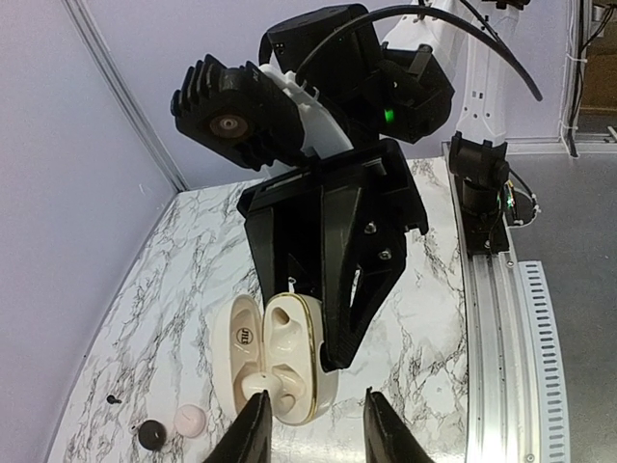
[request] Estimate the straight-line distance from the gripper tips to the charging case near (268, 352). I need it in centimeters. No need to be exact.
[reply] 4cm, roughly.
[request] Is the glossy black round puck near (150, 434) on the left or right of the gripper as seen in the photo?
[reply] Left for the glossy black round puck near (150, 434).
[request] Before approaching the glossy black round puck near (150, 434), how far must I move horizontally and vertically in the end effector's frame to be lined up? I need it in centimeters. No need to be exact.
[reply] Move the gripper 25cm left and 34cm down.
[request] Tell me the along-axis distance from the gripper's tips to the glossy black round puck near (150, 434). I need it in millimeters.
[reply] About 163mm, forward only.
